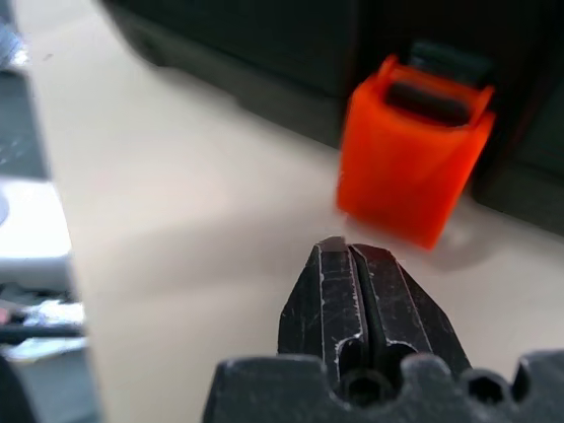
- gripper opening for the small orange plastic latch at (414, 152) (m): 0.028
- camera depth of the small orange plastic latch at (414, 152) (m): 0.079
